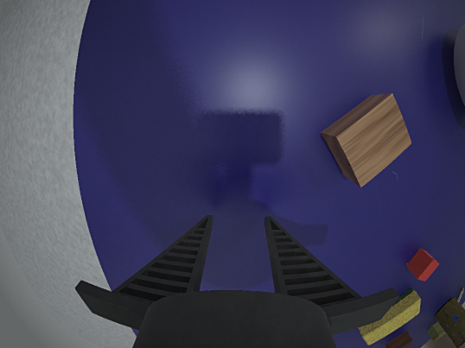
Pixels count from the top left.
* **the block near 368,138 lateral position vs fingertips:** 0.073 m to the right
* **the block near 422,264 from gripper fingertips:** 0.206 m
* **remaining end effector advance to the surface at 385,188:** 0.007 m
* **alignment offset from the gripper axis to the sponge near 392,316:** 0.194 m to the right, then 0.159 m down
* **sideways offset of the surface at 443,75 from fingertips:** 0.186 m to the right
